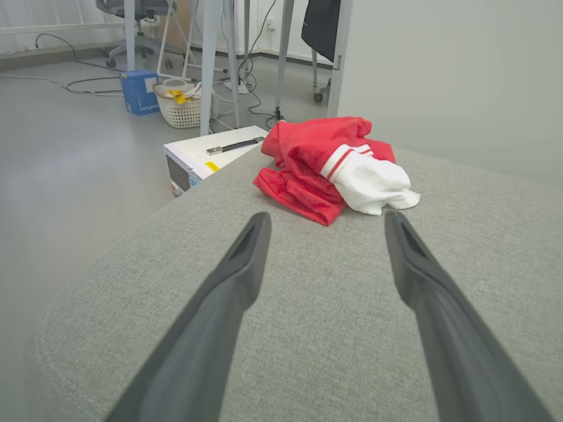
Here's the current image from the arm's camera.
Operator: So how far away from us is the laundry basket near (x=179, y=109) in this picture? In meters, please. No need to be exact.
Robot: Approximately 1.20 meters.
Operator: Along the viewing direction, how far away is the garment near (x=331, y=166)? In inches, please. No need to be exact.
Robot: Close to 10 inches.
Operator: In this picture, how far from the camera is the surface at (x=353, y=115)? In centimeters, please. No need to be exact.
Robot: About 69 centimeters from the camera.
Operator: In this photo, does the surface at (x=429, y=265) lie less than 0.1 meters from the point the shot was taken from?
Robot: yes
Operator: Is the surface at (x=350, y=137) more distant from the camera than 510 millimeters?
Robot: no
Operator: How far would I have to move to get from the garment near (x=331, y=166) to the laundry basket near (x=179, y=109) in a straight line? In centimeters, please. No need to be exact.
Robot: approx 110 centimeters
